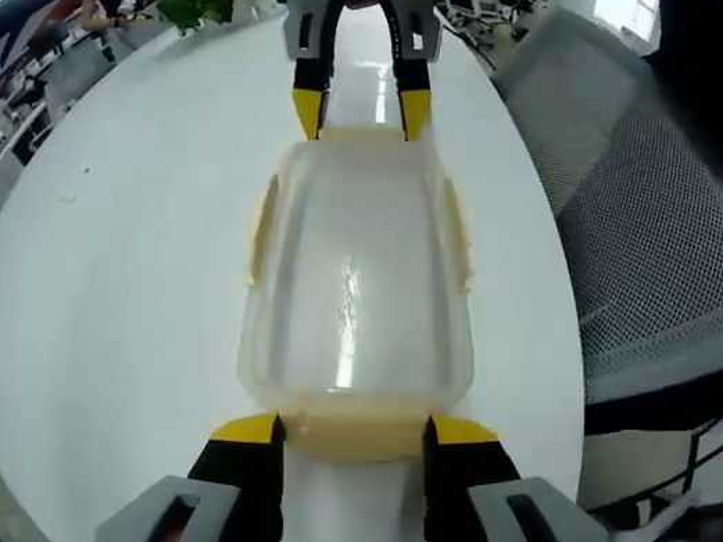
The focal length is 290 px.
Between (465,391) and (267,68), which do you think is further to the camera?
(267,68)

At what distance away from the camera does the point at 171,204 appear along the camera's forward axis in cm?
22.7

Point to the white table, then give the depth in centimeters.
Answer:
(126,261), 20.1 centimeters

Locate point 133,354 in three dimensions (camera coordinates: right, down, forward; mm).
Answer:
(-172, 61, 165)

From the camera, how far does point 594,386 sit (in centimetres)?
15.2

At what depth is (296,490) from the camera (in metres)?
0.130

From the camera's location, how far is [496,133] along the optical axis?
264 mm

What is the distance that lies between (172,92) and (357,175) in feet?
1.387

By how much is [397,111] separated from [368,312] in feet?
0.727

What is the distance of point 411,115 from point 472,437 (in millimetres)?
188

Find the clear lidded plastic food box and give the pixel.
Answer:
(355, 282)

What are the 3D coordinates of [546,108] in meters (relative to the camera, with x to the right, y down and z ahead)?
(0.232, -0.208, 0.275)

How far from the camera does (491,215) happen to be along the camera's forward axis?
0.212 meters

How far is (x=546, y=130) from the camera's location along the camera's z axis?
0.279m

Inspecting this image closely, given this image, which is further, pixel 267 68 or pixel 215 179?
pixel 267 68

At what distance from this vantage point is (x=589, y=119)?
21.6 centimetres

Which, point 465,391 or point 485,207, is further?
point 485,207

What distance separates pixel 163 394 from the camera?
0.504 feet

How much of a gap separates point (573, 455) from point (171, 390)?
27.5cm
